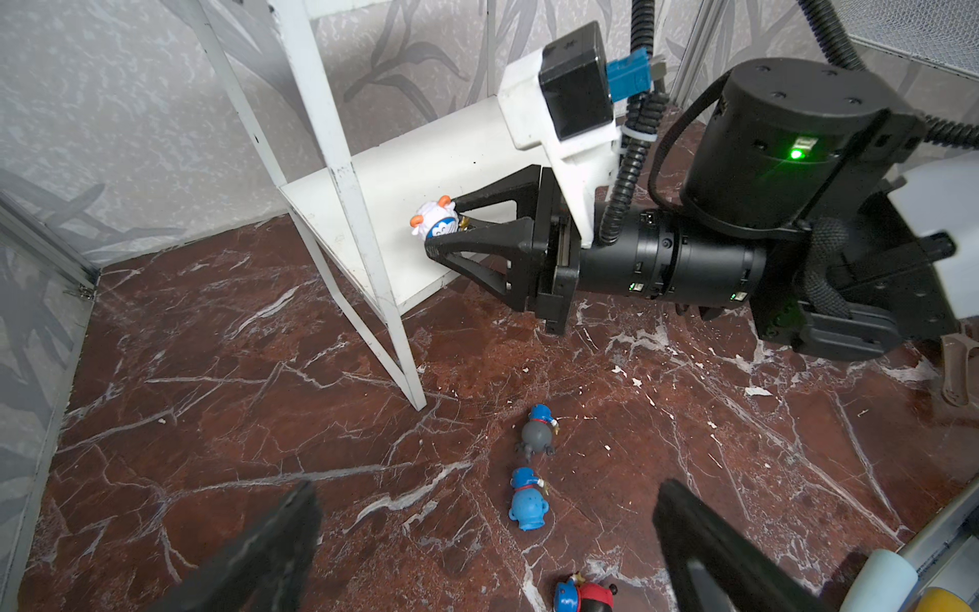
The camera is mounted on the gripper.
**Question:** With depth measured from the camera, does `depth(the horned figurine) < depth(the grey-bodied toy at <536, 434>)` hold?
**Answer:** yes

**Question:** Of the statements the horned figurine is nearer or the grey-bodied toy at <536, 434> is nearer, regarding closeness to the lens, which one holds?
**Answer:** the horned figurine is nearer

